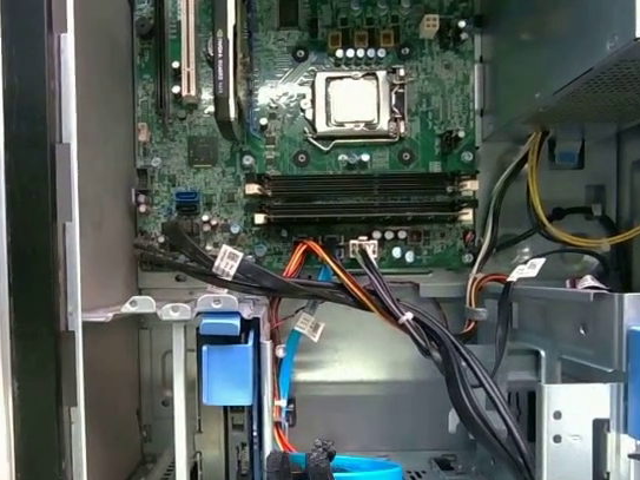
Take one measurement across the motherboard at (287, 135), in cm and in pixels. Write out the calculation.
True size ≈ 24.1 cm
Endpoints: (137, 135), (474, 135)
Size in pixels = 474 - 137 = 337 px
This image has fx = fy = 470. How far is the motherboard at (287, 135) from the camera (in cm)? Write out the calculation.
Depth = focal length × true size / size in pixels = 470 × 24.1 / 337 = 33.6 cm
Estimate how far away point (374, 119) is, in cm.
32.8
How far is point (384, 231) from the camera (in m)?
0.33
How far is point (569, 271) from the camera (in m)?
0.32
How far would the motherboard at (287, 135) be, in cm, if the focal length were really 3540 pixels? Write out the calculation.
Depth = focal length × true size / size in pixels = 3540 × 24.1 / 337 = 253.2 cm
